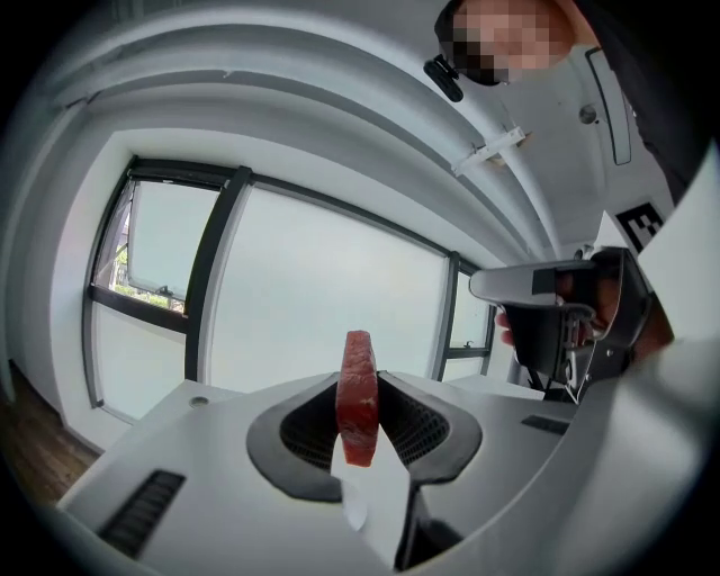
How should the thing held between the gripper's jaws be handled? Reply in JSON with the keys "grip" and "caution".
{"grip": "gentle but steady", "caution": "avoid squeezing hard, as it looks soft and could be crushed or slip"}
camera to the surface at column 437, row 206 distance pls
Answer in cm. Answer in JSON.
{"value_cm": 82.3}
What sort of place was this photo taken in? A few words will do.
A white room with windows
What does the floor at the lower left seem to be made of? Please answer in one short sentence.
It looks like brown wood or a wood-effect covering.
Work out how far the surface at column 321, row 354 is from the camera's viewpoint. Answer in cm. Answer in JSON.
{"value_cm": 82.3}
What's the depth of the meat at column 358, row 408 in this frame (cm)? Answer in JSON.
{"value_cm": 7.0}
